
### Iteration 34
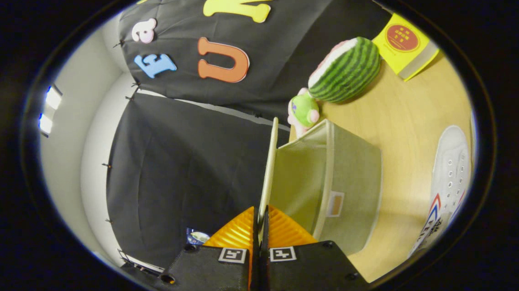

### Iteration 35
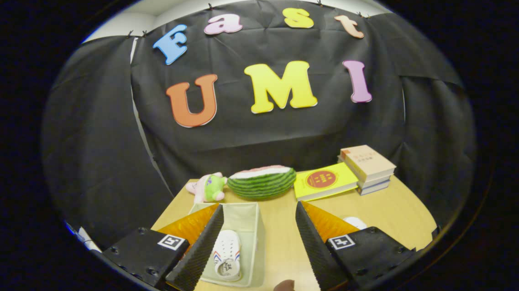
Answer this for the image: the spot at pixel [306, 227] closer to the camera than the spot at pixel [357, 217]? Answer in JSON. {"value": true}
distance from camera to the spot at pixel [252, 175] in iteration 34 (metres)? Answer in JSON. {"value_m": 1.056}
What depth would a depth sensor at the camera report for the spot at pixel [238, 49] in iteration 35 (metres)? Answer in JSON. {"value_m": 0.610}
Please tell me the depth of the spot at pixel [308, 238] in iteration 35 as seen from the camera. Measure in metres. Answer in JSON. {"value_m": 0.087}
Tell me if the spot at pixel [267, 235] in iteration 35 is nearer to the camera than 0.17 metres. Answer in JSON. {"value": false}
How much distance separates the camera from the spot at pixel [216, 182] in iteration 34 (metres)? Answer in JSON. {"value_m": 1.012}
